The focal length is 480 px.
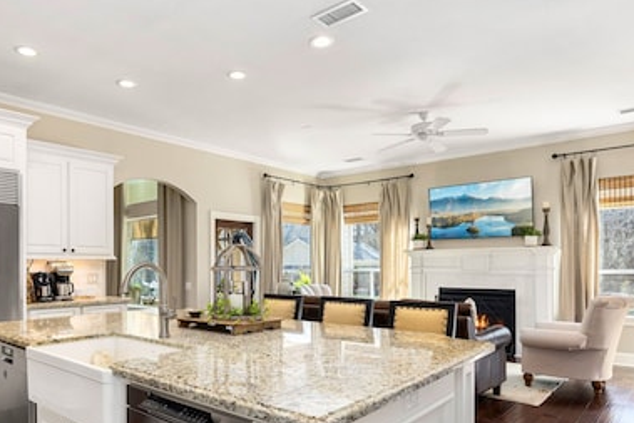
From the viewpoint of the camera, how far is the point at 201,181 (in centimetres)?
647

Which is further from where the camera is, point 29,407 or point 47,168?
point 47,168

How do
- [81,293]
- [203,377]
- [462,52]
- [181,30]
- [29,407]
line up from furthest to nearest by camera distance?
1. [81,293]
2. [462,52]
3. [181,30]
4. [29,407]
5. [203,377]

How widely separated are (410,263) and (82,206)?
4.79m

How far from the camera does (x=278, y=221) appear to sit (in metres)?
7.49

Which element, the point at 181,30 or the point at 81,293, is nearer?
the point at 181,30

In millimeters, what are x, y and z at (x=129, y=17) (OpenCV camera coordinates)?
(-1255, -1274, 3182)

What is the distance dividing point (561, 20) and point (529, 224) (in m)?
3.63

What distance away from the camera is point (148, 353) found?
232cm

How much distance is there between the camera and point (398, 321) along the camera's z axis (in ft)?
10.7

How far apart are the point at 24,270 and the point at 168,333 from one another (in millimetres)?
2246

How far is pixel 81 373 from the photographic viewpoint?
1.67 metres

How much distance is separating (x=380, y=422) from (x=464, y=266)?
587cm

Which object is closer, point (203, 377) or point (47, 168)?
point (203, 377)

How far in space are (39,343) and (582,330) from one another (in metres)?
4.77

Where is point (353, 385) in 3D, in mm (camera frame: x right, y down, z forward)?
(108, 537, 1451)

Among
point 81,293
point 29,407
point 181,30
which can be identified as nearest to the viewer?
point 29,407

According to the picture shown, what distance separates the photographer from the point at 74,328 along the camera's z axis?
2.53 meters

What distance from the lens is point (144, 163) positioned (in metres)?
5.71

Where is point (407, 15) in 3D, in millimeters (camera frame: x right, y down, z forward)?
(554, -1254, 3414)

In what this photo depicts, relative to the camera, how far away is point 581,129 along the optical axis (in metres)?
6.55

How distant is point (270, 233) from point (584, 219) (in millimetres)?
4091

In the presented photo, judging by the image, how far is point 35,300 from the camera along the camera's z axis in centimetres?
430
